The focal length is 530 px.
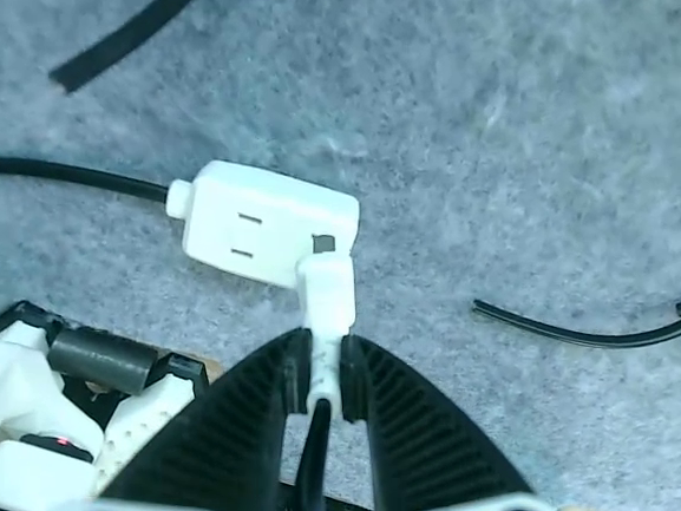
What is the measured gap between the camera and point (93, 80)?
161mm

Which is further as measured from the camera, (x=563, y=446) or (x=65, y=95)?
(x=563, y=446)

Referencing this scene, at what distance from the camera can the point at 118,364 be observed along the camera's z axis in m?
0.197

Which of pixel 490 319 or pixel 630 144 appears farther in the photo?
pixel 490 319

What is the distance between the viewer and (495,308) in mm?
189

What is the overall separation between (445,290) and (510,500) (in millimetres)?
115

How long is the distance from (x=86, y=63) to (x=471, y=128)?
115 millimetres

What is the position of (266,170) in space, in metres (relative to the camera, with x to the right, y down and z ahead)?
(-0.023, -0.027, 0.169)

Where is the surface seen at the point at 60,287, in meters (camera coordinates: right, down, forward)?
(-0.099, 0.011, 0.195)

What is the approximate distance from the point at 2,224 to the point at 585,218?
0.640 feet

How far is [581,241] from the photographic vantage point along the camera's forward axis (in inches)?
6.99

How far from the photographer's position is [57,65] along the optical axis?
160 mm

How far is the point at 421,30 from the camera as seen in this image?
149 mm

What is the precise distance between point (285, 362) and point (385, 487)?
1.54 inches

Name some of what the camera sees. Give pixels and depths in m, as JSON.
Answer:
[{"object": "white plug", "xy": [325, 300], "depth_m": 0.139}, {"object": "outlet block", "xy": [269, 221], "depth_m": 0.158}]

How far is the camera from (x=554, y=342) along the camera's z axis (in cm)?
19.9

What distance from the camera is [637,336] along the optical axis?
0.191 meters
